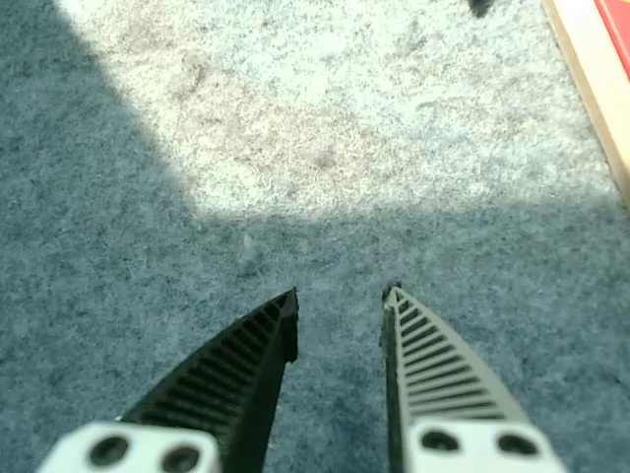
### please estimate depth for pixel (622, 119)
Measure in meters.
0.131 meters, roughly.

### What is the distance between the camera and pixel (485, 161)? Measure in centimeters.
14.7 centimeters.

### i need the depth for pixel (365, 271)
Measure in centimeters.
The depth is 14.9 centimeters.

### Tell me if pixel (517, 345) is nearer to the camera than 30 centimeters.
yes

